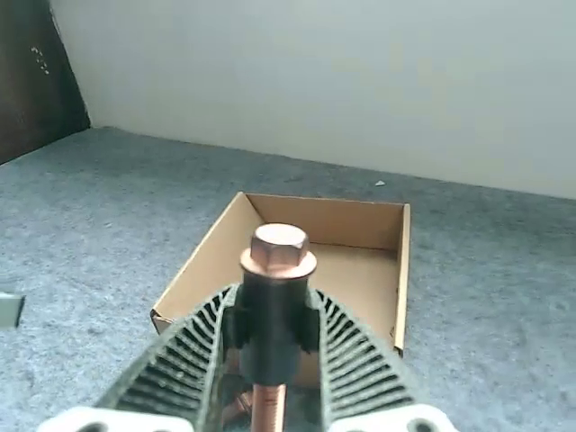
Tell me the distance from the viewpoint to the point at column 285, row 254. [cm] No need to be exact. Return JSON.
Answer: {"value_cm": 11}
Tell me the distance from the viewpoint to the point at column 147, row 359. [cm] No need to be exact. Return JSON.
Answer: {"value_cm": 9}
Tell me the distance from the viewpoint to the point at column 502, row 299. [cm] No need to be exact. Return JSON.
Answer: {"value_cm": 31}
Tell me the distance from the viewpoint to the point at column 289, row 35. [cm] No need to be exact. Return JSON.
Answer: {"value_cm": 46}
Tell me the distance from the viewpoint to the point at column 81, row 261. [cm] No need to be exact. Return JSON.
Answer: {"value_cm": 39}
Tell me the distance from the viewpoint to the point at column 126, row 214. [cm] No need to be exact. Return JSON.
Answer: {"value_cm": 46}
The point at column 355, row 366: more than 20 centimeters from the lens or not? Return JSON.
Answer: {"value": false}
